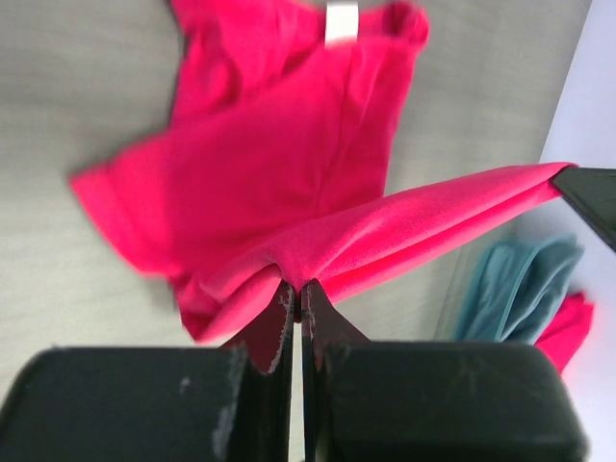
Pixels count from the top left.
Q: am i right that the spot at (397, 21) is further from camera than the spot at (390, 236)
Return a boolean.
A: true
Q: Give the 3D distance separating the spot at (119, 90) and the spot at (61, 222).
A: 3 in
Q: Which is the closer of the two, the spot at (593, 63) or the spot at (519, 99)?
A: the spot at (519, 99)
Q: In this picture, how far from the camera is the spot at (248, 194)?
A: 11 in
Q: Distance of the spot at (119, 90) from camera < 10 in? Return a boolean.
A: true
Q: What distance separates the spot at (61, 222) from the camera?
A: 8 in
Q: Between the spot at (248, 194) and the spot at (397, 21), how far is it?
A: 7 in
